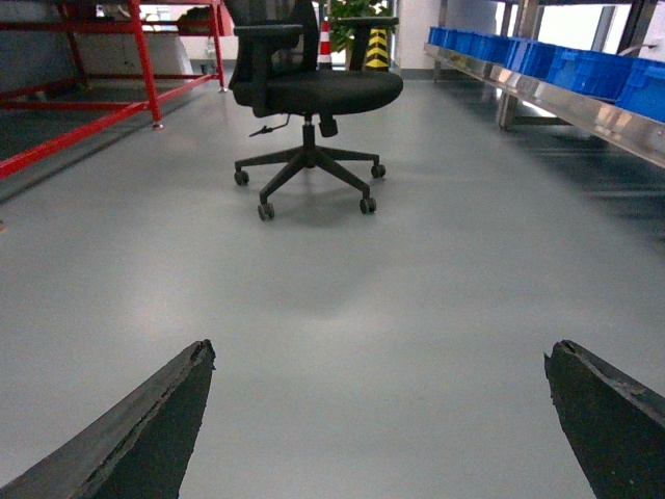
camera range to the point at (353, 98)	1.32 m.
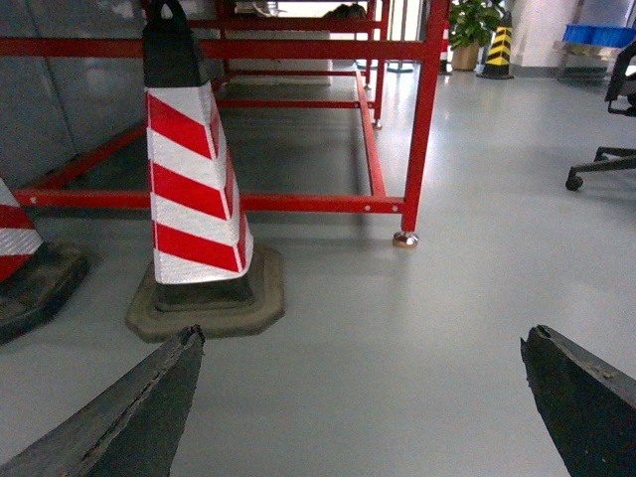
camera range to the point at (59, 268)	1.01 m.
